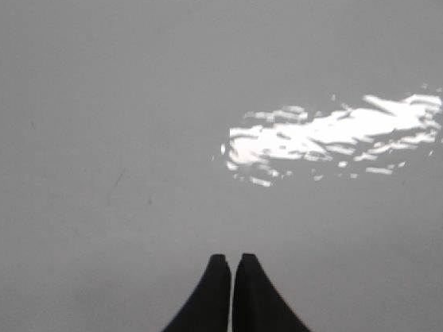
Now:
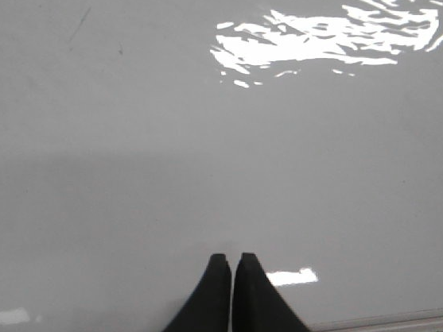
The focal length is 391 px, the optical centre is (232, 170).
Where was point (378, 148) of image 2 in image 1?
[371, 286]
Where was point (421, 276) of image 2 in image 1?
out of view
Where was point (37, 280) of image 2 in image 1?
out of view
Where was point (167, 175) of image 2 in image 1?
hidden
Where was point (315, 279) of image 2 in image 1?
out of view
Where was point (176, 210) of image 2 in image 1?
out of view
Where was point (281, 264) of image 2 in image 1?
out of view
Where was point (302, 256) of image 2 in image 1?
out of view
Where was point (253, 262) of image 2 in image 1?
on the gripper
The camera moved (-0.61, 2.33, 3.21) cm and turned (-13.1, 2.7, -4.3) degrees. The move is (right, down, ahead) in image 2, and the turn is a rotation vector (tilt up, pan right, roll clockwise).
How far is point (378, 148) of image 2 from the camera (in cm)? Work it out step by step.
Same point in image 1: (371, 286)
Lens distortion: small
Without the rotation = (371, 286) rotated by (13.1, -2.7, 4.3) degrees = (340, 201)
Shift in y = 201 - 148 = 53 px
Pixels from centre = 201 - 170 = 31 px
Depth = (focal length × move down - pixels from centre × move ahead) / shift = (391 × 2.33 - 31 × 3.21) / 53 = (911.03 - 99.51) / 53 = 811.52 / 53 = 15.3 cm
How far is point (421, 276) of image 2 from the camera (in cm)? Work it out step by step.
Same point in image 1: out of view, so can't triangulate
Estimated depth ≈ 14.7 cm
